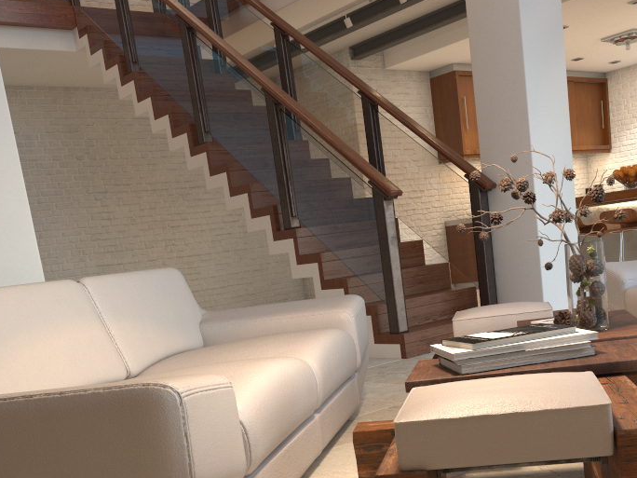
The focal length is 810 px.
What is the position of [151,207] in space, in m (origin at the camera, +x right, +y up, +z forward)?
(-2.00, 0.35, 10.27)

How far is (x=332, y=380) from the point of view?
9.72 ft

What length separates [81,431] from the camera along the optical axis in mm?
1681

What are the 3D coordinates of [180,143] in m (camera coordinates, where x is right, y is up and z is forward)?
(-1.13, 0.75, 7.11)

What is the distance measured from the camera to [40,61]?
8.64 meters

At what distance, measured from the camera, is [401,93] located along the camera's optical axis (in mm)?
10796

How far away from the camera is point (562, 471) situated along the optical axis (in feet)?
7.63

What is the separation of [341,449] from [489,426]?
5.28ft

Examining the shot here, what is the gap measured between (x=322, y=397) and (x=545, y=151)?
3.36 m

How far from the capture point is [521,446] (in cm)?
143

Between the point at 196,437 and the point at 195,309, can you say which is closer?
the point at 196,437

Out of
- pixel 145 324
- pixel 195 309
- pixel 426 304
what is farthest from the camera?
pixel 426 304

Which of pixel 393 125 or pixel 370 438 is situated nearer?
pixel 370 438

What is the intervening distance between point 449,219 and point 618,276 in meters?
2.52

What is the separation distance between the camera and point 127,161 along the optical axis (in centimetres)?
1015

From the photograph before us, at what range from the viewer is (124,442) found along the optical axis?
65.4 inches

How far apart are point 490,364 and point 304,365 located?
787 millimetres

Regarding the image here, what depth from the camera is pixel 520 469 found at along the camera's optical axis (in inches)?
94.6

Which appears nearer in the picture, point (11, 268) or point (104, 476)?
point (104, 476)

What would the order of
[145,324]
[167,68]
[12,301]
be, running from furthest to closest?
[167,68], [145,324], [12,301]

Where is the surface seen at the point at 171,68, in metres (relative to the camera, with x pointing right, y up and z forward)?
(-1.18, 1.33, 7.17)

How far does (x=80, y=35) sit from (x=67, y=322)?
6172 mm

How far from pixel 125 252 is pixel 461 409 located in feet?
29.1
